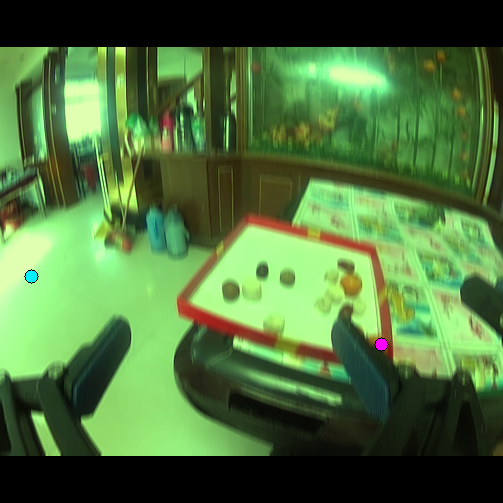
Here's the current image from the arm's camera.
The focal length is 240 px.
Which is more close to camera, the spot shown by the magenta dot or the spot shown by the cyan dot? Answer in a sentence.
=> The spot shown by the magenta dot and the spot shown by the cyan dot differ in depth, and the closer of them is the spot shown by the magenta dot.
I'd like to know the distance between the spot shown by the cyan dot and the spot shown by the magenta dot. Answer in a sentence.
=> Measured point to point, the spot shown by the cyan dot and the spot shown by the magenta dot are 7.6 feet apart.
